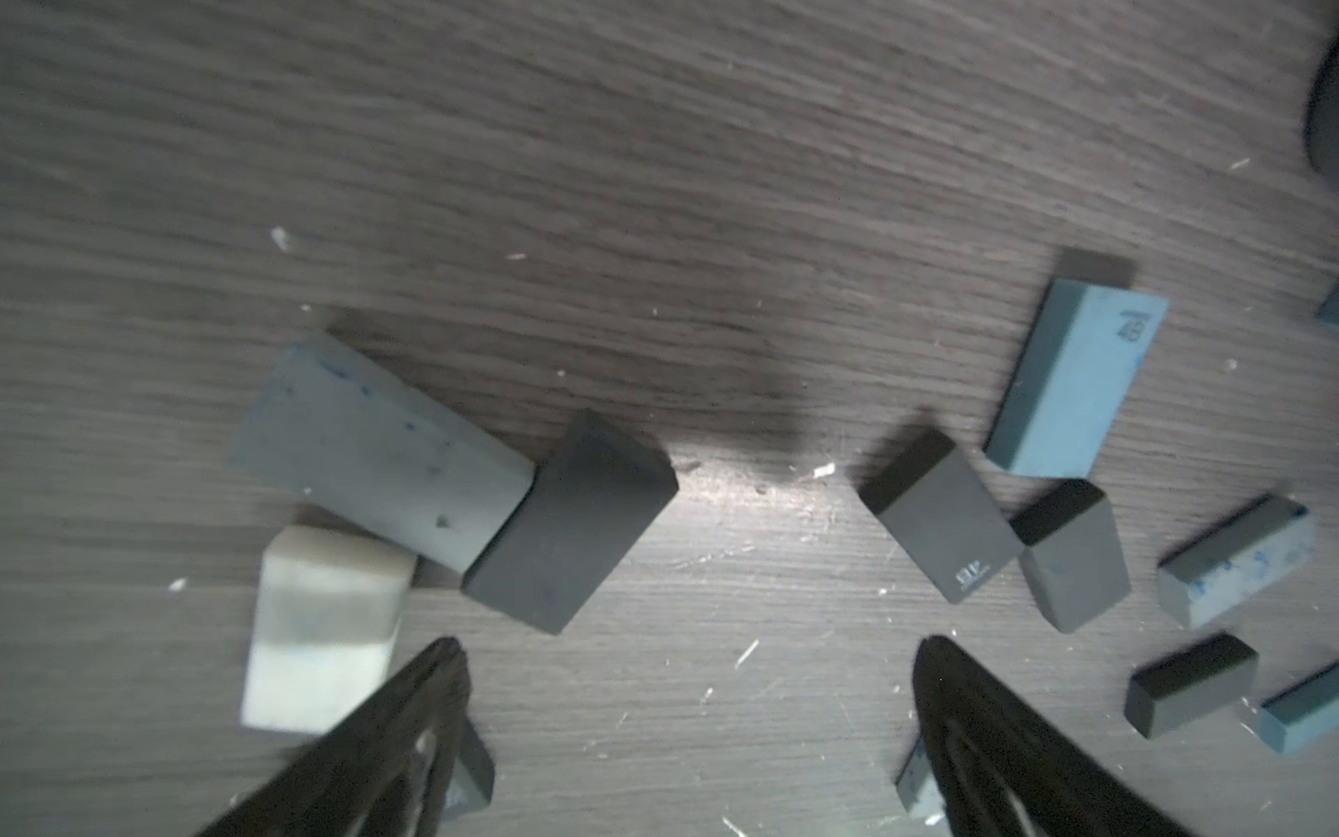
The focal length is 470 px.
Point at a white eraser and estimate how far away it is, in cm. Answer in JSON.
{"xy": [327, 622], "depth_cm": 9.4}
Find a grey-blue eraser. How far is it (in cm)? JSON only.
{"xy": [376, 455], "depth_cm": 8.2}
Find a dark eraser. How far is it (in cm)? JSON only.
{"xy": [572, 530], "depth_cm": 9.7}
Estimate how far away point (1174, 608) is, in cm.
15.9
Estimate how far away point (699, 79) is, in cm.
8.0
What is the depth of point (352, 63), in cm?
7.0
